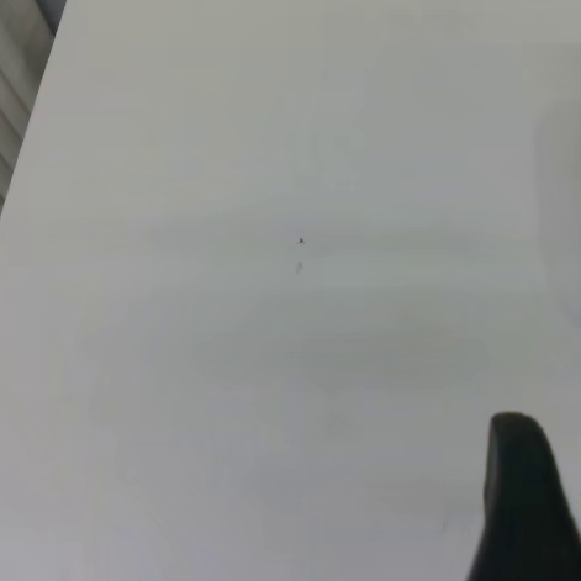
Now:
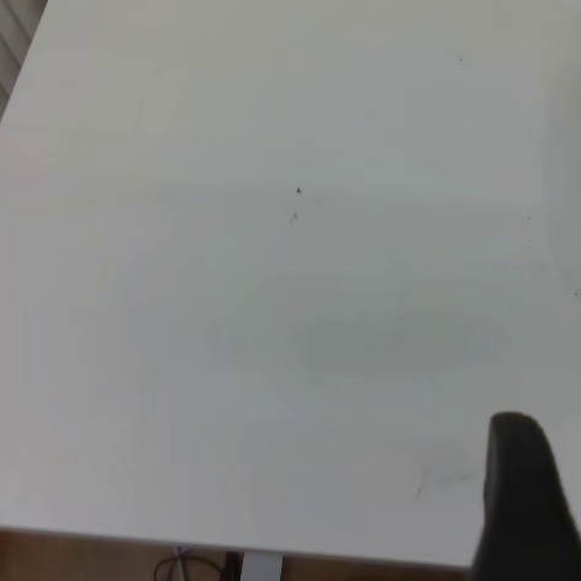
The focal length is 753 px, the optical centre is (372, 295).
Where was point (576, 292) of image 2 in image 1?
[576, 322]
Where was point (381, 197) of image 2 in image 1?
[383, 243]
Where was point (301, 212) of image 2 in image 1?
[307, 262]
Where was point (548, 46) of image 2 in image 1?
[529, 86]
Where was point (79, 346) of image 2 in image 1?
[104, 407]
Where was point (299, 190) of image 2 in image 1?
[301, 240]
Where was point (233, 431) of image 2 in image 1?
[259, 480]
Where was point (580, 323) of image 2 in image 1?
out of view
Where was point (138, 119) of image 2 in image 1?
[144, 182]
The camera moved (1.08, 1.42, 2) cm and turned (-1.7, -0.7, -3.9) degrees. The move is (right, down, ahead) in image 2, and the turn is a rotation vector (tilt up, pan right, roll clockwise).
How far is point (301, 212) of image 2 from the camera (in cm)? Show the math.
Same point in image 1: (307, 262)
Lens distortion: small
Corrected for the turn = (307, 262) rotated by (1.7, 0.7, 3.9) degrees = (319, 236)
Shift in y = 236 - 212 = 24 px
Pixels from centre = 236 - 295 = -59 px
Depth = (focal length * move down - pixels from centre * move ahead) / shift = (753 * 1.42 - (-59) * 2) / 24 = (1069.26 - (-118)) / 24 = 1187.26 / 24 = 49.5 cm
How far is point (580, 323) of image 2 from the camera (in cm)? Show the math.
Same point in image 1: out of view, so can't triangulate
Depth ≈ 47.0 cm
